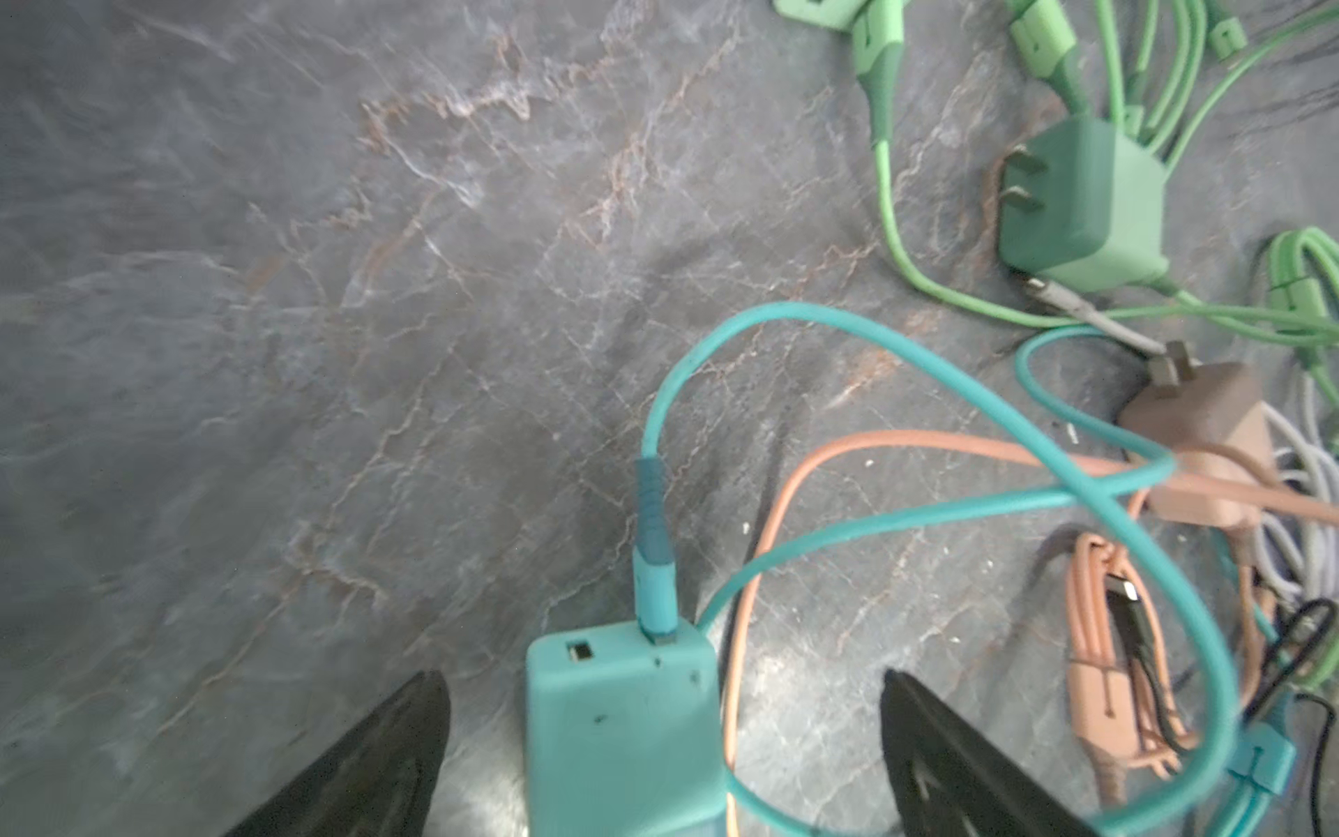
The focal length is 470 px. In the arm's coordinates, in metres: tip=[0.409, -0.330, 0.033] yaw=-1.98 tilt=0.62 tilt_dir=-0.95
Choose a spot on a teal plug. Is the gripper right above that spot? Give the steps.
Teal plug: at (622, 731)
Where the gripper would land: (665, 687)
Gap right in the image ~ -0.009 m
Gap up in the image ~ -0.006 m
Image right, in the arm's axes = (cos(yaw), sin(yaw)) = (cos(-1.98), sin(-1.98)) = (-0.398, -0.917)
Image up, in the arm's axes = (-sin(yaw), cos(yaw)) = (0.917, -0.398)
Move = gap right * image right + gap up * image up = -0.009 * (-0.398, -0.917) + (-0.006) * (0.917, -0.398) = (-0.002, 0.011) m
Goal = tip + move = (0.409, -0.330) + (-0.002, 0.011) = (0.407, -0.319) m
Distance to move = sqrt((-0.002)**2 + 0.011**2) = 0.011 m
Lined up (within 0.02 m)? 0.011 < 0.02, so yes
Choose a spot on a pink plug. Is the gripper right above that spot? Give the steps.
Pink plug: at (1202, 427)
Where the gripper would land: (665, 687)
Gap right in the image ~ 0.208 m
Gap up in the image ~ 0.052 m
Image right, in the arm's axes = (cos(yaw), sin(yaw)) = (cos(-1.98), sin(-1.98)) = (-0.398, -0.917)
Image up, in the arm's axes = (-sin(yaw), cos(yaw)) = (0.917, -0.398)
Move = gap right * image right + gap up * image up = 0.208 * (-0.398, -0.917) + 0.052 * (0.917, -0.398) = (-0.035, -0.211) m
Goal = tip + move = (0.409, -0.330) + (-0.035, -0.211) = (0.374, -0.541) m
Distance to move = sqrt((-0.035)**2 + (-0.211)**2) = 0.214 m
Lined up (within 0.02 m)? 0.214 >= 0.02, so no
